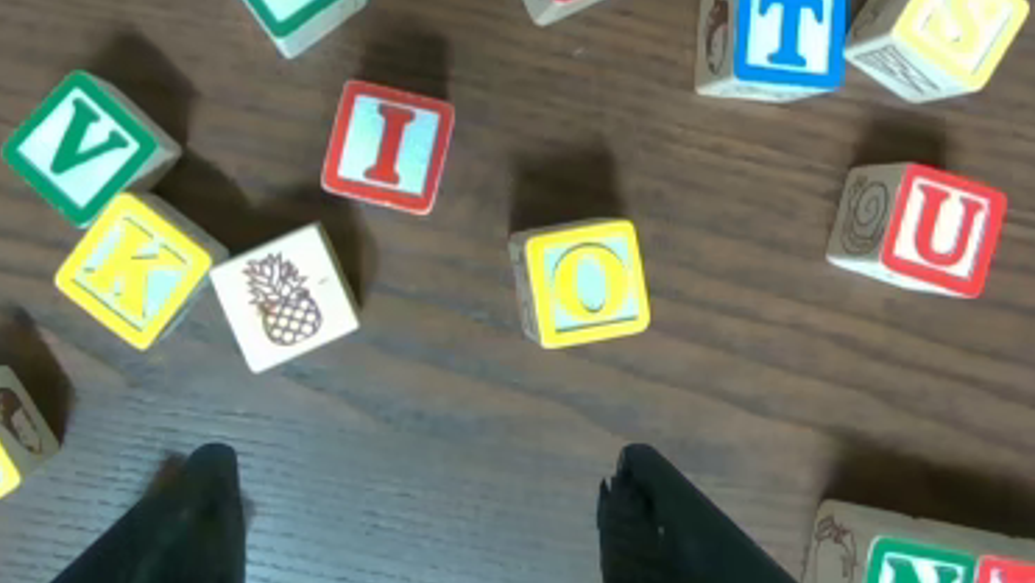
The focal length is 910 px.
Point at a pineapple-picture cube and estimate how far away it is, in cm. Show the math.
Location: (285, 294)
Opposite edges: (229, 322), (341, 274)
Apparent size = sqrt((341 - 229)**2 + (322 - 274)**2) = 122 px
Real size ~ 3.1 cm
Distance from the camera = focal length * real size / apparent size = 910 * 3.1 / 122 = 23.1 cm
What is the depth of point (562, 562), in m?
0.265
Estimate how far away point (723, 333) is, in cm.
27.0
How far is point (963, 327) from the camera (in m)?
0.273
